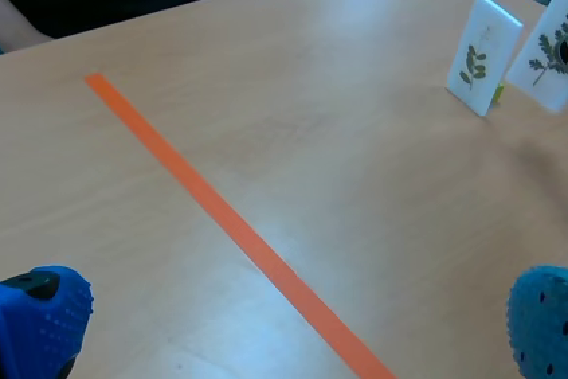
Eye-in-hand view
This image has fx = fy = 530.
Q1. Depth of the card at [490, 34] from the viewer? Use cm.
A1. 49.9 cm

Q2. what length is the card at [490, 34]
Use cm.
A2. 9.2 cm

